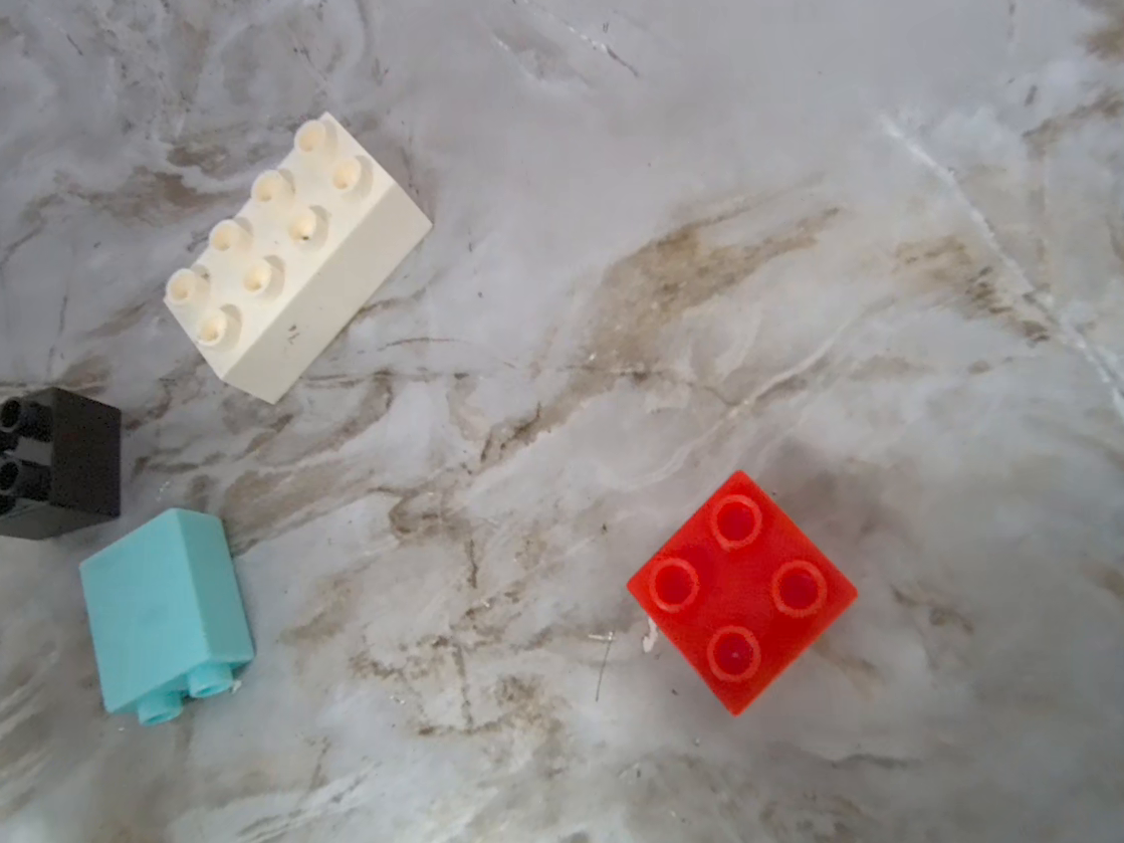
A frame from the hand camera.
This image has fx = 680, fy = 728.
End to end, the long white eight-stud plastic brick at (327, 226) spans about 6.2 cm.
